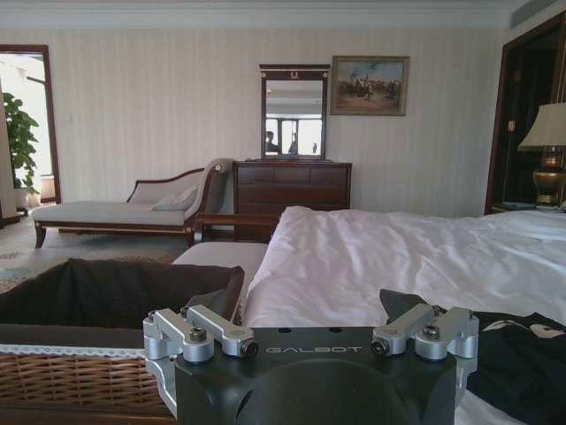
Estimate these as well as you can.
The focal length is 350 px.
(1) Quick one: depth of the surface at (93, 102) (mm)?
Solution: Around 3601 mm.
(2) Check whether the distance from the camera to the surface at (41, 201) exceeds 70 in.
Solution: Yes
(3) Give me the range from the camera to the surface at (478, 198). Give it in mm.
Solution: Close to 3684 mm.
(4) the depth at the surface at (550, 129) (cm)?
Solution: The camera is 233.0 cm from the surface at (550, 129).
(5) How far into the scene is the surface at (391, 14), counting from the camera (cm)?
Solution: Around 342.2 cm.
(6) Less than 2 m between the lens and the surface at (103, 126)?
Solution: No
